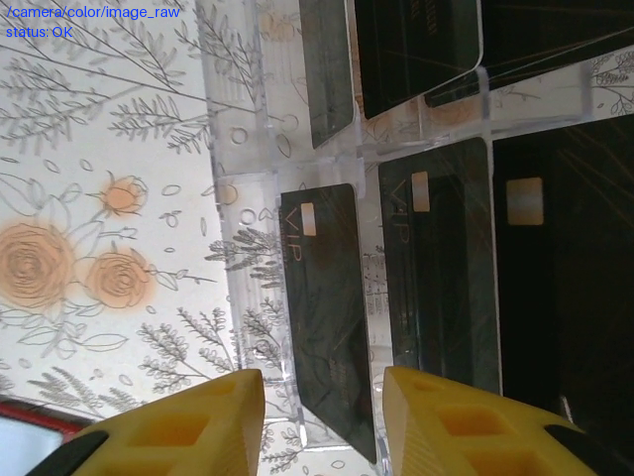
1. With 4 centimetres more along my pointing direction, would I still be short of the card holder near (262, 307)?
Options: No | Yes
Yes
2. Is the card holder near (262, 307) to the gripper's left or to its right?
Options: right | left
left
